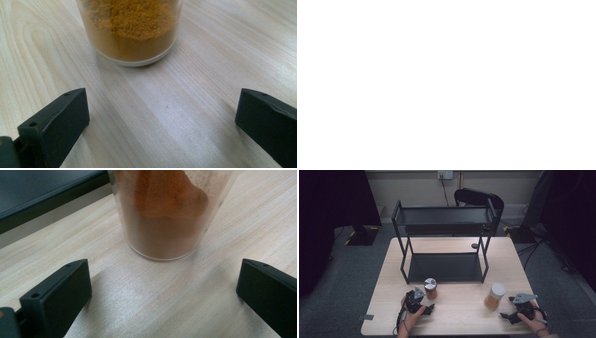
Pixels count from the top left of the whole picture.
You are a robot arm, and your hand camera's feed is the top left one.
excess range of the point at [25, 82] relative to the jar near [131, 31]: 3.1 cm
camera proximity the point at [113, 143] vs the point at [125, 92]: the point at [113, 143]
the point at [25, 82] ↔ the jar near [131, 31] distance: 12.4 cm
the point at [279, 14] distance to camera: 21.0 cm
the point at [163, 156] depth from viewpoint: 12.4 cm
